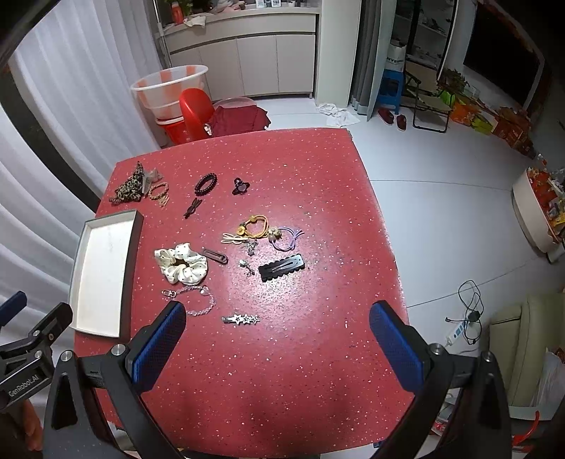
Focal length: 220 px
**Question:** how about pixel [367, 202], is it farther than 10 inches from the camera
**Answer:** yes

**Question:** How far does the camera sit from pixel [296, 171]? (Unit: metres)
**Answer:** 0.488 metres

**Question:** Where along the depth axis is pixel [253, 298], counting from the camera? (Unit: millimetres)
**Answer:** 368 millimetres

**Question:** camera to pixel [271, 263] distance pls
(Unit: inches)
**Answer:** 15.3 inches

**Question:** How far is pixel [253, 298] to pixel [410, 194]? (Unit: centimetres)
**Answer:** 122.8 centimetres

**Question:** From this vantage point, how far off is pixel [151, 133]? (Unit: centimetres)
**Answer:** 104.7 centimetres

